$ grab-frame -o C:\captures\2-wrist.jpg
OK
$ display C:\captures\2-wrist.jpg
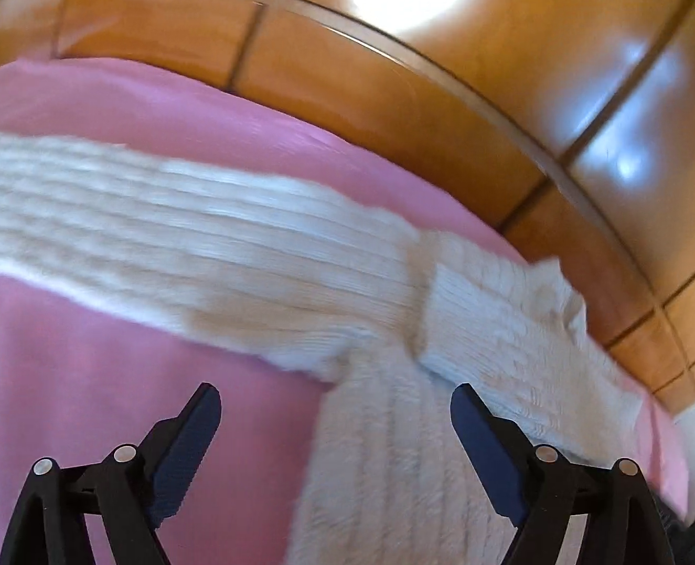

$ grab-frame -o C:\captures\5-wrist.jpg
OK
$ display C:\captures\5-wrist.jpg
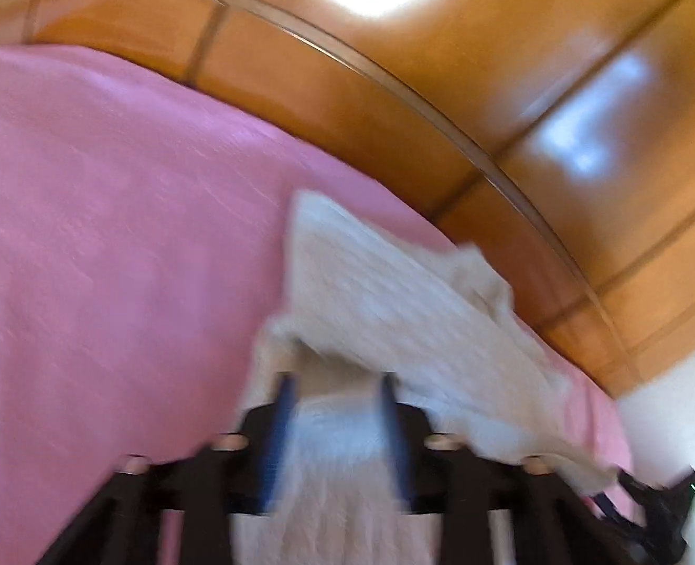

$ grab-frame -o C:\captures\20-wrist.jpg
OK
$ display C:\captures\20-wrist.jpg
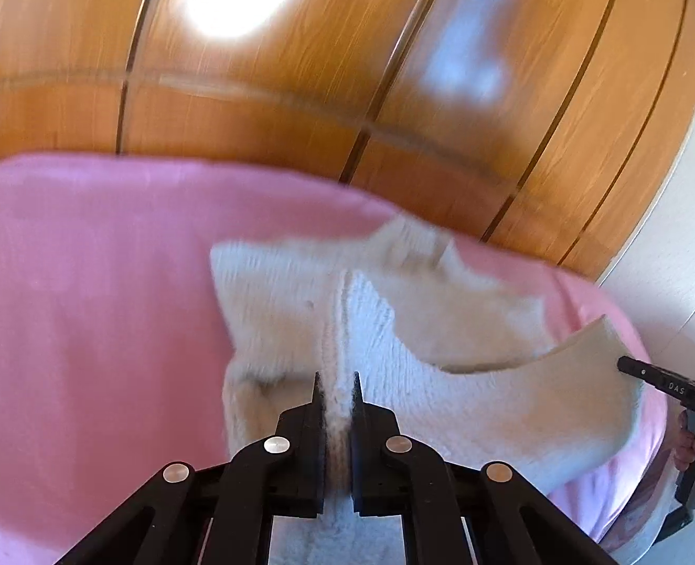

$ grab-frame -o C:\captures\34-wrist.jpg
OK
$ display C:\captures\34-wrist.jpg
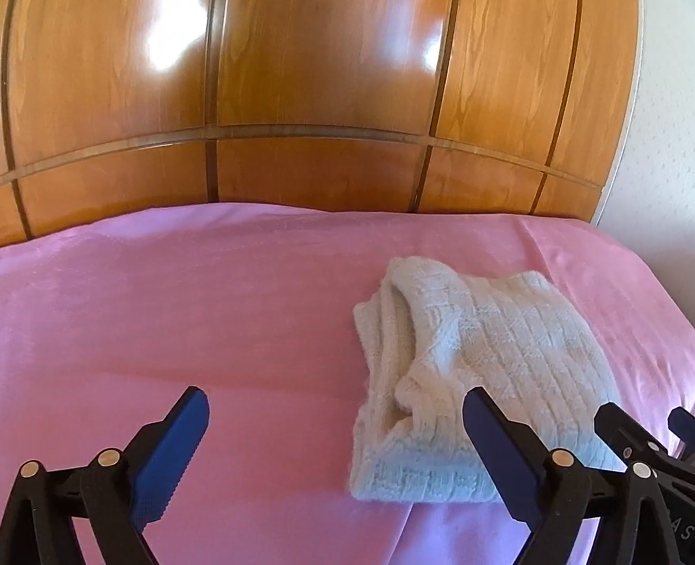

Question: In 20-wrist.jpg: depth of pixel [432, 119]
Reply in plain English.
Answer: From the look of it, pixel [432, 119] is 50.7 centimeters from the camera.

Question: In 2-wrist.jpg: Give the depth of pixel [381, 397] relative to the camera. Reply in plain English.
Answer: Relative to the camera, pixel [381, 397] sits at a depth of 15.6 centimeters.

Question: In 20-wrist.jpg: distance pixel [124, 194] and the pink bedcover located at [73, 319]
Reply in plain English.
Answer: A string stretched from pixel [124, 194] to the pink bedcover located at [73, 319] would measure 20.3 centimeters.

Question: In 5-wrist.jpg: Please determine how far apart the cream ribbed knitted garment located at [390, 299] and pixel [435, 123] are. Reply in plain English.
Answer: distance from the cream ribbed knitted garment located at [390, 299] to pixel [435, 123] is roughly 26.6 centimeters

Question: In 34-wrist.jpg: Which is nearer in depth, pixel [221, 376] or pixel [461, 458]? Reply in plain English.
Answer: For pixel [221, 376] versus pixel [461, 458], closer to the camera is pixel [461, 458].

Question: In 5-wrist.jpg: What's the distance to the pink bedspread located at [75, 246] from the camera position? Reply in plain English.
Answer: The depth of the pink bedspread located at [75, 246] is 14.5 centimeters.

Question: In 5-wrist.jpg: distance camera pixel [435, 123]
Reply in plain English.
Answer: Along the camera's viewing axis, pixel [435, 123] is 37.2 centimeters out.

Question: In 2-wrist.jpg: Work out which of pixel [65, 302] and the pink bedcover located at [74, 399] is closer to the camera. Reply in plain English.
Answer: For pixel [65, 302] versus the pink bedcover located at [74, 399], closer to the camera is the pink bedcover located at [74, 399].

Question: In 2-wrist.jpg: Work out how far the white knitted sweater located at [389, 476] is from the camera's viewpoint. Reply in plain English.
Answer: The white knitted sweater located at [389, 476] is at a depth of 13.1 centimeters.

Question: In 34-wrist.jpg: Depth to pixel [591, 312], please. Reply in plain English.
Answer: From where the picture was taken, pixel [591, 312] is about 38.4 centimeters away.

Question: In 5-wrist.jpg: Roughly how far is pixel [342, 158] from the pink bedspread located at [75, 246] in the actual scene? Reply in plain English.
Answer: Taking depth into account, pixel [342, 158] and the pink bedspread located at [75, 246] are 35.1 centimeters apart.

